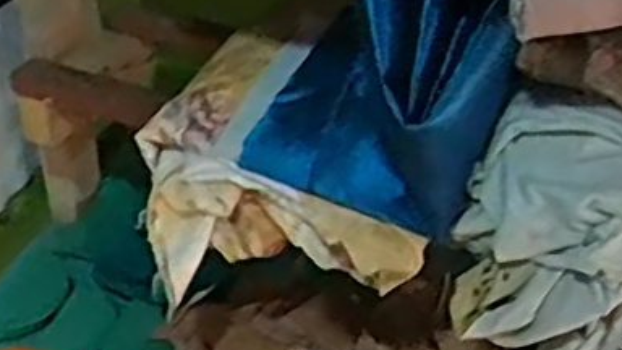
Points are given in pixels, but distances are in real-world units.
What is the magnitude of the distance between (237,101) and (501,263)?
0.808 feet

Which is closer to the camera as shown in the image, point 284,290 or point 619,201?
point 619,201

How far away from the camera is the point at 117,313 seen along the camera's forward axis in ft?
3.313

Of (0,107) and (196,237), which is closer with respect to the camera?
(196,237)

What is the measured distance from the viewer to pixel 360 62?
76.8 centimetres

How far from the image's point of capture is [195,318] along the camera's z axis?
977 mm

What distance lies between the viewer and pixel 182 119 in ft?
2.586

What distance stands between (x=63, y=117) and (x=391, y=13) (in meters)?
0.402

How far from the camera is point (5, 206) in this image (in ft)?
3.677

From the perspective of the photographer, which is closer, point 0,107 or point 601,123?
point 601,123

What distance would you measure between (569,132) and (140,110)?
0.400 metres

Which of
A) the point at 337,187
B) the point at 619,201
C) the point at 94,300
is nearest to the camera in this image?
the point at 619,201

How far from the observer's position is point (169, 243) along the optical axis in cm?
79.8

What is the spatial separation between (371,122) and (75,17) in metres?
0.379

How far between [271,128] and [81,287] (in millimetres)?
367

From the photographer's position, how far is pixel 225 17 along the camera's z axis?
1.130m

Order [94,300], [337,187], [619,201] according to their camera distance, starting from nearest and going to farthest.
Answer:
[619,201] < [337,187] < [94,300]

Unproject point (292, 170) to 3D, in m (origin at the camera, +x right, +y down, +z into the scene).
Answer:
(-0.014, -0.003, 0.759)

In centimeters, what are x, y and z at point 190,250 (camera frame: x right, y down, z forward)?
(-9.8, 6.1, 79.9)

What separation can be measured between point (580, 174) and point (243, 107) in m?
0.270

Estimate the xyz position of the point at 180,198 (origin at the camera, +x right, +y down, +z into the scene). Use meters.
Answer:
(-0.105, 0.019, 0.792)

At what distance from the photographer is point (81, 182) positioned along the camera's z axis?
3.614 feet

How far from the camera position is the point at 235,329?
0.970 meters
